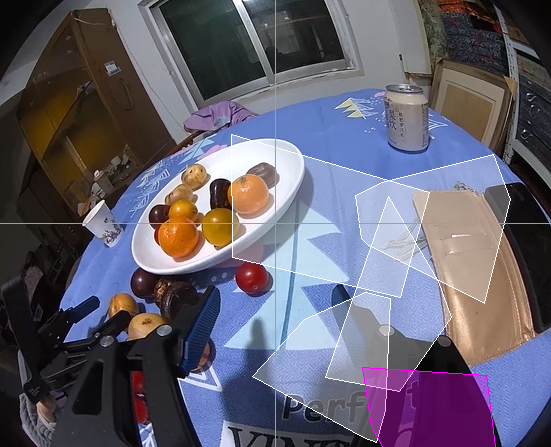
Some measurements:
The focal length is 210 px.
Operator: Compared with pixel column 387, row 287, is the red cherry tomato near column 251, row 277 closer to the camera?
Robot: no
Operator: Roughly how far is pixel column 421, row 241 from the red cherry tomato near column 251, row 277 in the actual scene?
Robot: about 14.7 centimetres
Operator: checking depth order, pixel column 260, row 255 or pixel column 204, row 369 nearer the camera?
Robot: pixel column 204, row 369
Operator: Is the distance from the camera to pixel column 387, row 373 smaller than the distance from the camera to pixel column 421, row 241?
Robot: yes
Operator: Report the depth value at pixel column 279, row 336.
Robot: about 14.4 centimetres
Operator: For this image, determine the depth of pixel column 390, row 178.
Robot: about 21.6 centimetres
